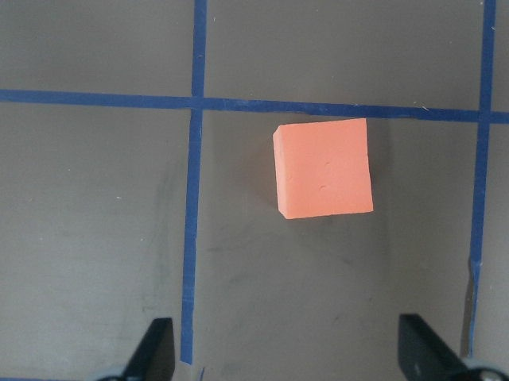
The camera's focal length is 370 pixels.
Sighting down the gripper, is the orange block seen at (322, 168) within 0.03 m of that line? -> No
how much further forward from the gripper tips to the orange block seen at (322, 168) -> Approximately 0.088 m.
